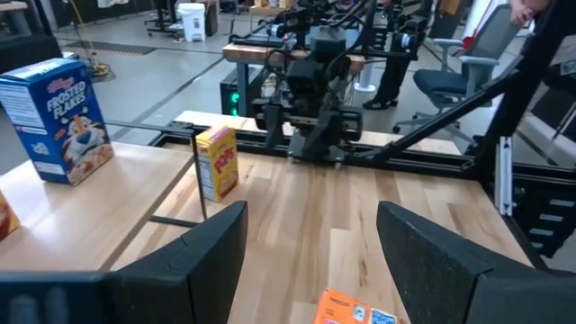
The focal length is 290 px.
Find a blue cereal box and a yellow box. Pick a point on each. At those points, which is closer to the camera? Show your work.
Blue cereal box: at (49, 102), depth ≈ 28.6 cm
Yellow box: at (217, 139), depth ≈ 49.1 cm
Comparison: 28.6 < 49.1
Closer: blue cereal box
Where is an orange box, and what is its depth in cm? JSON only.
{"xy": [340, 310], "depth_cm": 25.0}
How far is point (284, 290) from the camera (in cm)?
39.9
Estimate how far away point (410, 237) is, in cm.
8.2
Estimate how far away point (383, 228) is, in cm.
10.1
